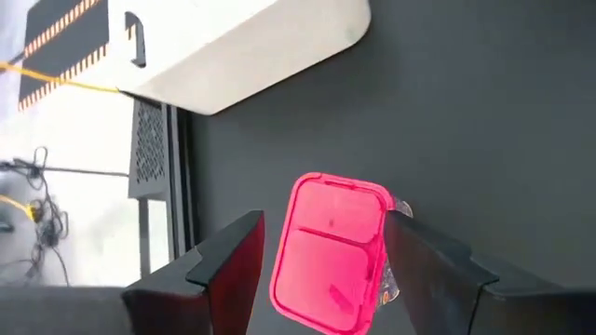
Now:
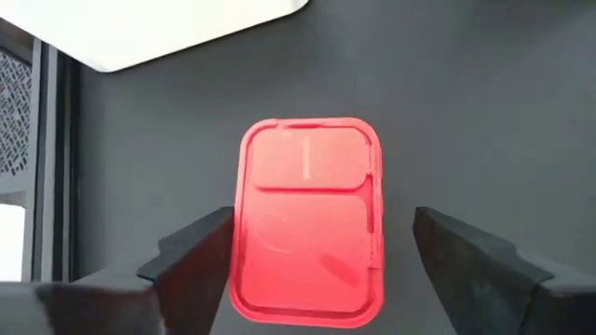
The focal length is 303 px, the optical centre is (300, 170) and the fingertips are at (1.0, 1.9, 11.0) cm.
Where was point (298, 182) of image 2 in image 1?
[324, 229]
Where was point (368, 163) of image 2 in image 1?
[377, 225]
